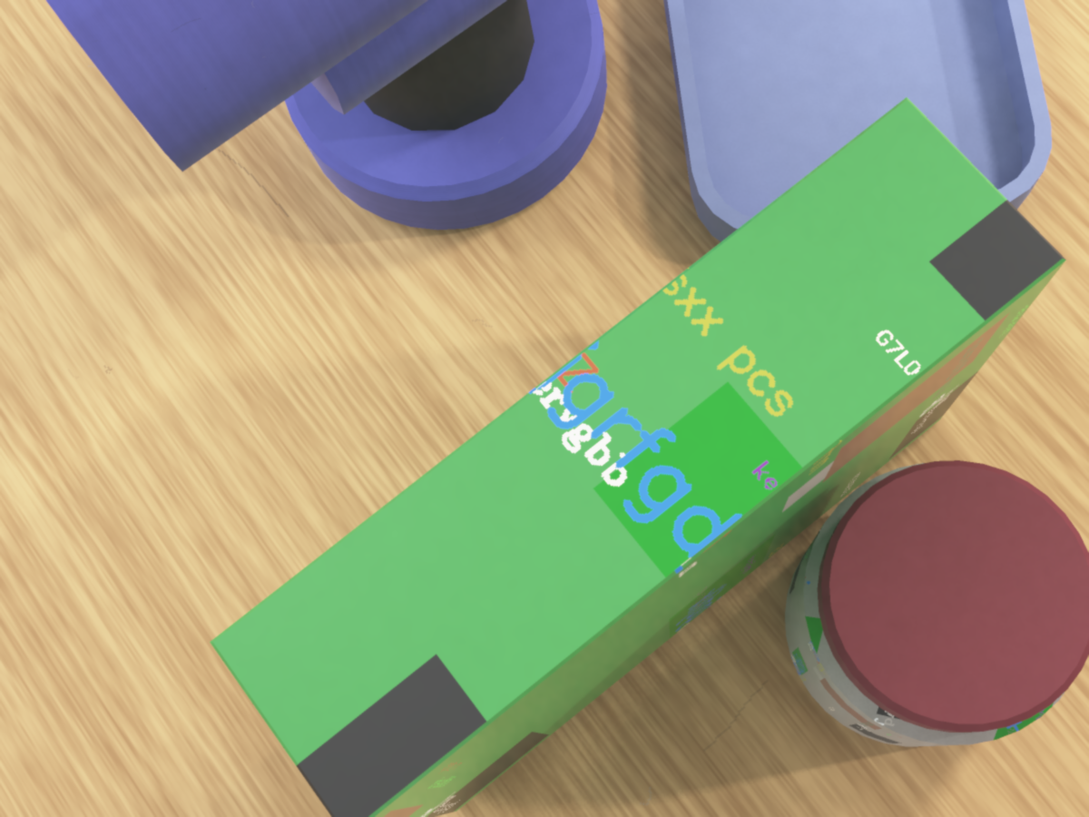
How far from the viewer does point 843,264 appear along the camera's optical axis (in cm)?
32.9

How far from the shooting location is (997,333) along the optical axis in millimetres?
361

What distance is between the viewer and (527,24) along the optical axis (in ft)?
1.559

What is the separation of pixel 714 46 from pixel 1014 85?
0.111 m

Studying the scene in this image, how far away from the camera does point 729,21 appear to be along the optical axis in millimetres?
522

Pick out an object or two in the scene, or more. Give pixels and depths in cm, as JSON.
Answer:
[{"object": "box", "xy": [641, 477], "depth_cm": 32.0}]

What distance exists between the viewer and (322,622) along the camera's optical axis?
0.319m

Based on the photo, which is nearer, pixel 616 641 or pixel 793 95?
pixel 616 641

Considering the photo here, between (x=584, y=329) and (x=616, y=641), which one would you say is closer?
(x=616, y=641)

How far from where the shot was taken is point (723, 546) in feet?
1.105

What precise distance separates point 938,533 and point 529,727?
126 millimetres

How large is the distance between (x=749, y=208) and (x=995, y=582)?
0.184m

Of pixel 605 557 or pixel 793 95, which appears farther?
pixel 793 95

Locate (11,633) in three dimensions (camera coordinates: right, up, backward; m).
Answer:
(-0.192, -0.081, -0.492)

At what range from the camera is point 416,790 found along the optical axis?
1.052 feet

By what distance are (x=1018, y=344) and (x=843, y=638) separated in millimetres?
165

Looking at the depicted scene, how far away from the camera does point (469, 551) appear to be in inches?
12.59

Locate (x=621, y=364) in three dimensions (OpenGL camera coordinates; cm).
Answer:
(1.8, 1.1, -32.8)
